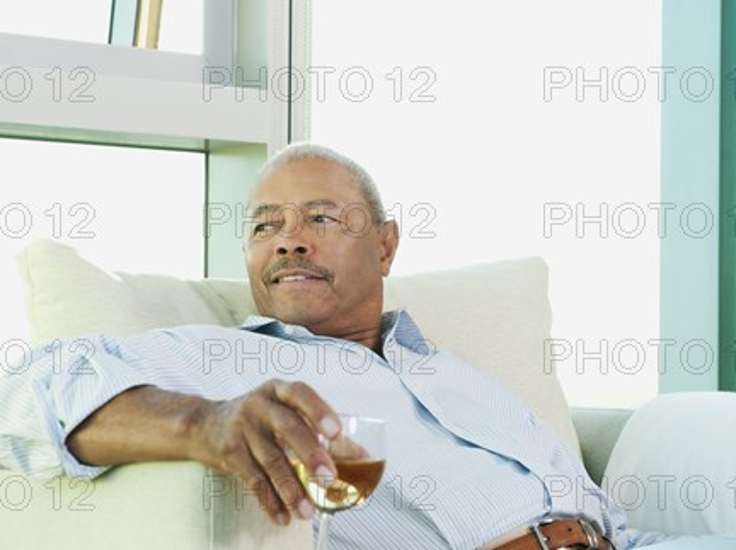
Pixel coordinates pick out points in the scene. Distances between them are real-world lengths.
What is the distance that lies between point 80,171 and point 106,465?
5.44ft

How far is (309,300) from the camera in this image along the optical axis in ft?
7.09

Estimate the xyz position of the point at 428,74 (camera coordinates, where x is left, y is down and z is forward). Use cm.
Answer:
(-14, -46, 346)

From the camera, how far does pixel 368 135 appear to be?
3316 millimetres

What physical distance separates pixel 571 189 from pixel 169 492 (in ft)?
8.20

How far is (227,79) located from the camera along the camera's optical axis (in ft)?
10.4

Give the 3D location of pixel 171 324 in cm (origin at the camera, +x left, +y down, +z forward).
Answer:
(27, 7, 209)

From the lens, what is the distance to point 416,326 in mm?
2233

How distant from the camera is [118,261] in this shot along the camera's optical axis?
305 centimetres

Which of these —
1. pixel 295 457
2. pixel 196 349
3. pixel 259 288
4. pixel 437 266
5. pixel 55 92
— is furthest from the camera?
pixel 437 266

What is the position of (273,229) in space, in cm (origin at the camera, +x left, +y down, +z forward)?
(14, -7, 220)

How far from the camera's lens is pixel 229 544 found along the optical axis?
1.37 metres

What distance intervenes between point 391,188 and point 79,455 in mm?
1987

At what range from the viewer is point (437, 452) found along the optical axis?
1.90m

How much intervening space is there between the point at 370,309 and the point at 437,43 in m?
1.39

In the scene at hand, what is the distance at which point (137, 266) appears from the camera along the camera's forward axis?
10.1 feet

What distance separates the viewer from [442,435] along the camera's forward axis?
198 cm

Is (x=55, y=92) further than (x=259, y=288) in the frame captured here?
Yes

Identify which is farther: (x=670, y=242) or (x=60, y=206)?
(x=670, y=242)

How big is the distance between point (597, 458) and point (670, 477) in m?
0.20

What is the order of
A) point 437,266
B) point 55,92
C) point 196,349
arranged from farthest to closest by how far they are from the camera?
point 437,266 → point 55,92 → point 196,349

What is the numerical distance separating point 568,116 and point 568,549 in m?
2.00

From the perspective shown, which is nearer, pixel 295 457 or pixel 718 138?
pixel 295 457
